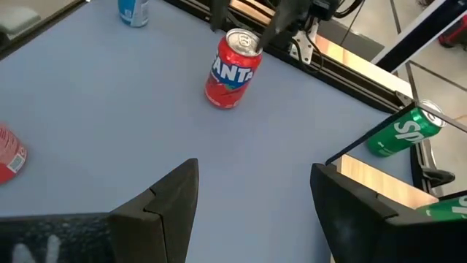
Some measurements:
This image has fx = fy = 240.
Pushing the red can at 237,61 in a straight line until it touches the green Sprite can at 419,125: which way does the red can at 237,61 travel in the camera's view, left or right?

Right

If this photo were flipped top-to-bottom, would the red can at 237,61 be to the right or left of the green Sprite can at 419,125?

Left

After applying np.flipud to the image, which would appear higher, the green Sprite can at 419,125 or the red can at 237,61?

The green Sprite can

